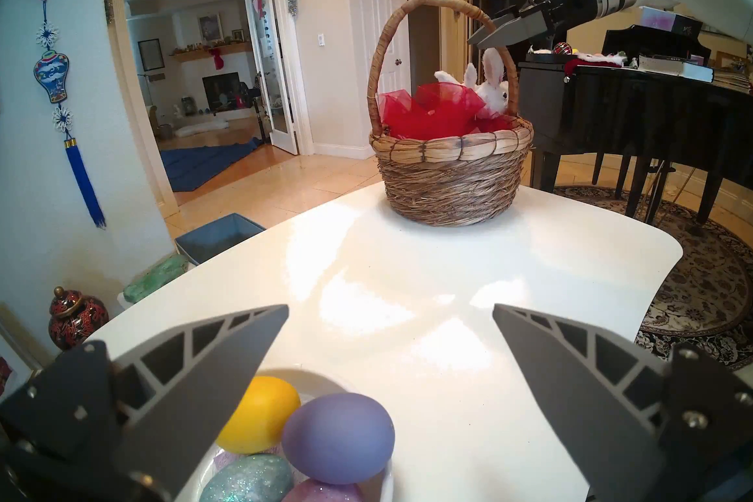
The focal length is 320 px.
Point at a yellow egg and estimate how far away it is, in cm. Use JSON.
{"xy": [262, 413], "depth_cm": 15.2}
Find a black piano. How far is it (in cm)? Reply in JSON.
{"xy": [650, 102], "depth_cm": 86.1}
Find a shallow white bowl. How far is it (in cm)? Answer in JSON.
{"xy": [381, 499], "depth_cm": 12.7}
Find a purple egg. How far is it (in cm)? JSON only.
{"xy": [339, 435], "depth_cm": 12.7}
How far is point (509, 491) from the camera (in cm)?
16.3
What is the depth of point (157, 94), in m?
4.53
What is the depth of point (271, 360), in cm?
26.2
